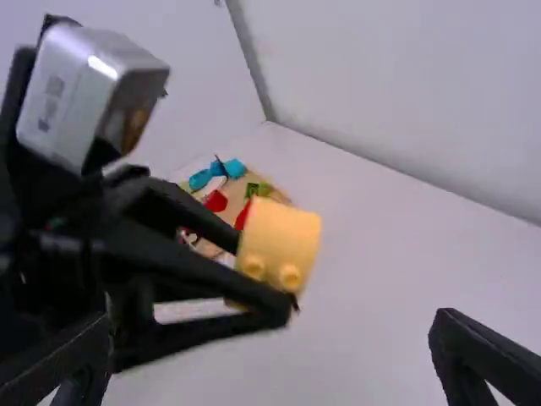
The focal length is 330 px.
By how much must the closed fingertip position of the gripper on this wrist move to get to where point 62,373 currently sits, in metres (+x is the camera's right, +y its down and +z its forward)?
(-0.047, 0.002, -0.022)

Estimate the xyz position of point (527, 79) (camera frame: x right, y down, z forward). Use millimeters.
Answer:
(267, -133, 342)

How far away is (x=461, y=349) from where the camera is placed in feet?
0.261

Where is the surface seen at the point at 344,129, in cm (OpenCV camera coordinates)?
(14.8, -15.7, 67.5)

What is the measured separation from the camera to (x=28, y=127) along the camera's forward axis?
0.109 m

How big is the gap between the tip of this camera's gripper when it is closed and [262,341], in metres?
0.307

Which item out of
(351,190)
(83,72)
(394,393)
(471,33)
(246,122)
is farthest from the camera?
(246,122)

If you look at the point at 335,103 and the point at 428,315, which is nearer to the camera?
the point at 428,315

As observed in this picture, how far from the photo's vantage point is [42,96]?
10.5 cm

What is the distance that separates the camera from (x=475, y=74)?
0.386 metres

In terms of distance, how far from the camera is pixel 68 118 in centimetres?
10.6

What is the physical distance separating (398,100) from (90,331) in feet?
1.731

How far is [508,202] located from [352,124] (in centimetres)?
30.1

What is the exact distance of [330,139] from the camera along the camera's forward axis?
0.737 m

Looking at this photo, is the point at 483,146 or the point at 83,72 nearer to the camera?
the point at 83,72

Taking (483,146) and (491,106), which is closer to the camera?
(491,106)

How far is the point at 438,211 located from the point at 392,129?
170 millimetres

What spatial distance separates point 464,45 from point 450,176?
18.9 centimetres

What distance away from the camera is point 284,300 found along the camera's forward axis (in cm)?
13.5

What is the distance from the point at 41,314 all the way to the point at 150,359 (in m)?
0.044

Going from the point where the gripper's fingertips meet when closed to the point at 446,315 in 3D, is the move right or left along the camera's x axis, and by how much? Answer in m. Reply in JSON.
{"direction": "right", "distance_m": 0.045}

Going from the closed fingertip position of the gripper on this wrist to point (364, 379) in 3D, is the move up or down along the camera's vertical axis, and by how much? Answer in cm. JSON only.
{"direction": "down", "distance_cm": 12.8}

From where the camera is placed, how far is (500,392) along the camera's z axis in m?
0.067

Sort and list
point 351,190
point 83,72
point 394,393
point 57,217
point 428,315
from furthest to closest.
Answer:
point 351,190
point 428,315
point 394,393
point 57,217
point 83,72

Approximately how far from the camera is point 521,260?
35.9 centimetres

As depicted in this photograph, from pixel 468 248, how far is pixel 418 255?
57 millimetres

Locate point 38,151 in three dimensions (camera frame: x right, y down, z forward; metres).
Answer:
(-0.080, -0.019, 0.112)
